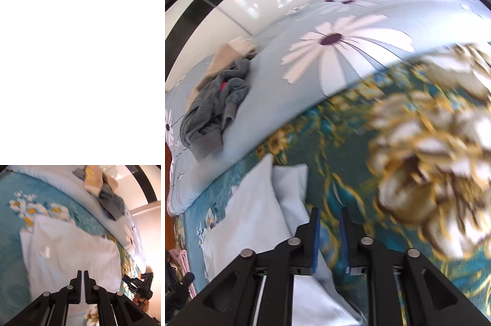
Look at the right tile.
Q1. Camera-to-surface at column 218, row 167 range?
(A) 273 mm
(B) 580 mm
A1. (A)

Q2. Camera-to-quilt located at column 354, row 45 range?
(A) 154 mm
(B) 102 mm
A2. (A)

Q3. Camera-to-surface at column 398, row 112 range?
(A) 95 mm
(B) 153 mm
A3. (B)

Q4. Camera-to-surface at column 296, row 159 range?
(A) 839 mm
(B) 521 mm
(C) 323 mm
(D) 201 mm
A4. (D)

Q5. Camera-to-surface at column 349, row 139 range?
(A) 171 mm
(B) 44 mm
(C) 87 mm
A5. (A)

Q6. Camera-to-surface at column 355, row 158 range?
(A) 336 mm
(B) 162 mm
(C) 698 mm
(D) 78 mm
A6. (B)

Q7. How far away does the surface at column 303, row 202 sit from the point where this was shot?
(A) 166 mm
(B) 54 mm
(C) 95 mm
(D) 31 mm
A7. (A)

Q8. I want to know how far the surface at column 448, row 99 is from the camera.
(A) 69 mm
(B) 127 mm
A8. (B)

